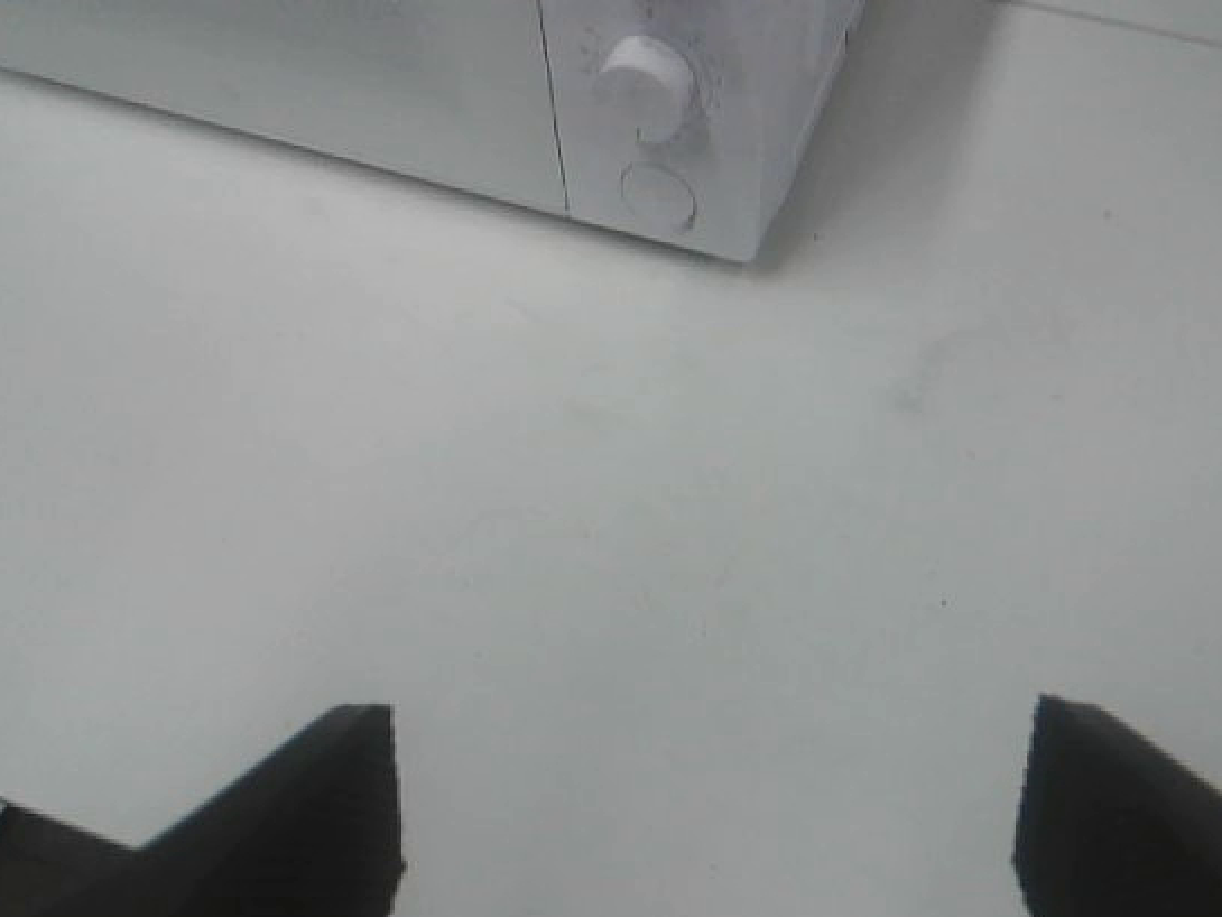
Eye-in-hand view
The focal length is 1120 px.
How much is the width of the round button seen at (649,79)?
That'd be about 0.039 meters.
